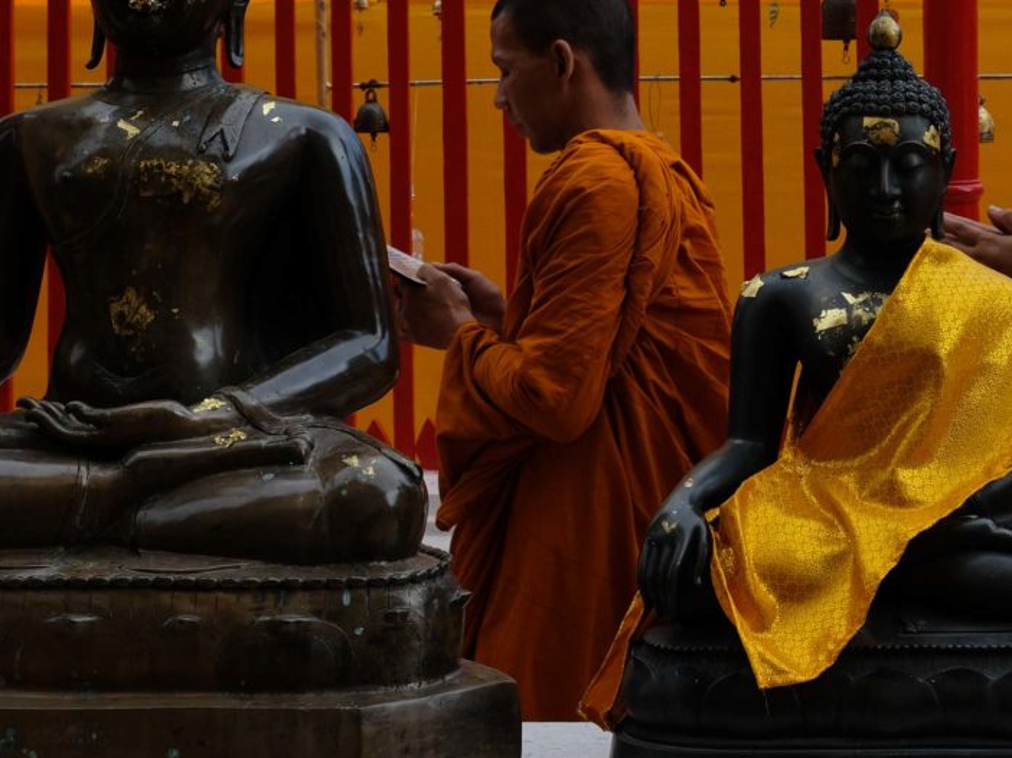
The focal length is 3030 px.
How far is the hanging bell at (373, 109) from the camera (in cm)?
732.0
